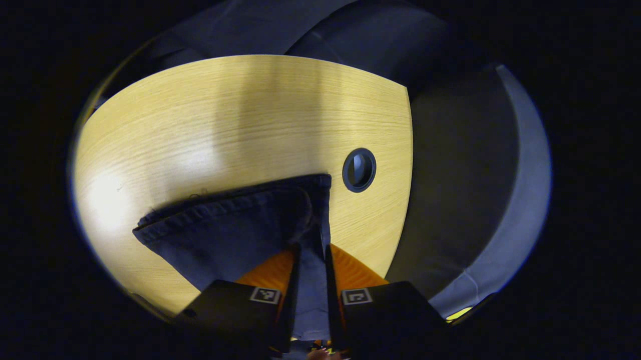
From where the picture was taken, the cuffs at pixel (226, 207) are about 3.8 inches away.
The estimated distance from the cuffs at pixel (226, 207) to the point at (288, 198) is 1.9 inches.
In the depth comparison of the point at (288, 198) and the jeans at pixel (235, 225), the closer one is the jeans at pixel (235, 225).
Measured from the camera, the point at (438, 102) is 6.4 inches away.
The distance of the point at (208, 237) from the jeans at pixel (235, 225) is about 1.0 inches.
The point at (208, 237) appears at a camera distance of 3.6 inches.
The camera depth at the point at (419, 230) is 10.0 inches.
The distance between the camera and the point at (202, 199) comes out to 3.5 inches.
